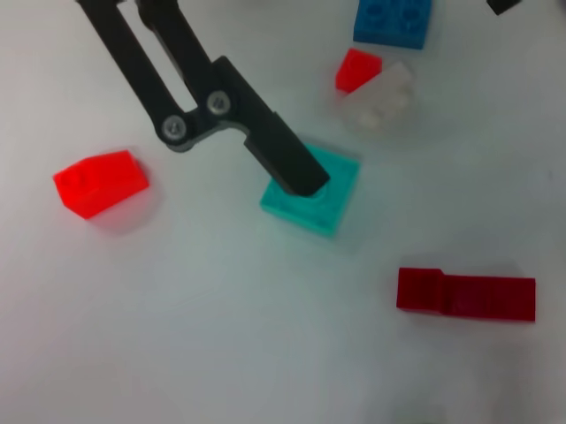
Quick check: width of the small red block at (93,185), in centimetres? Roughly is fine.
It's about 2 cm across.

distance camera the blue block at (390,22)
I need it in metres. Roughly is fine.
Somewhere near 0.24 m.

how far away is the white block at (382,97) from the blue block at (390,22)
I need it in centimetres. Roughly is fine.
Roughly 4 cm in a straight line.

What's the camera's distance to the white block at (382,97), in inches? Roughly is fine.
9 in or so.

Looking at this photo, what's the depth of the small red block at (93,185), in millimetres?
It's about 221 mm away.

